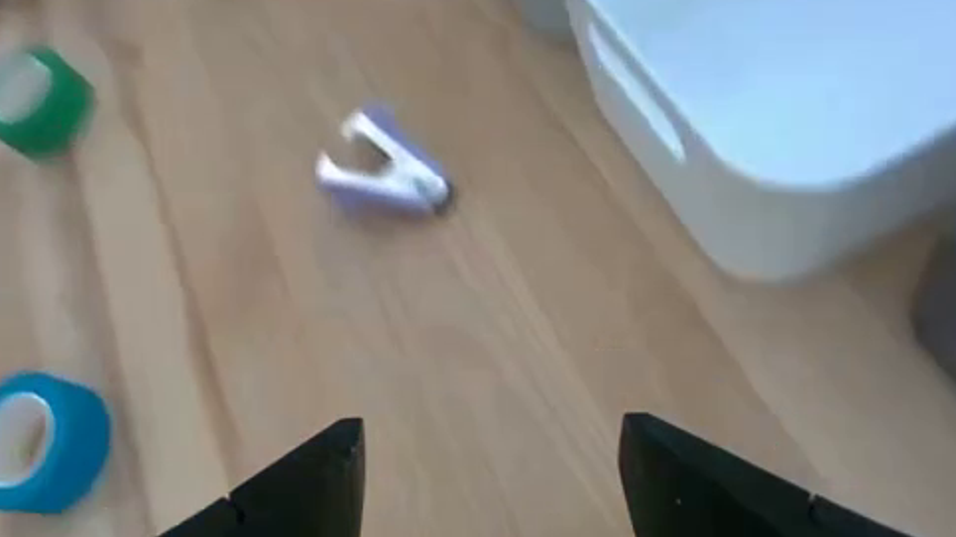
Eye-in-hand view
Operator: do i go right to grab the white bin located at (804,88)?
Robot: yep
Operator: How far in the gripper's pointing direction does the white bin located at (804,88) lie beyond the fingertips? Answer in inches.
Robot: about 6.5 in
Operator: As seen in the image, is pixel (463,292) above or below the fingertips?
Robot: above
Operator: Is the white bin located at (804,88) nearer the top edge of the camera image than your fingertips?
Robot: yep
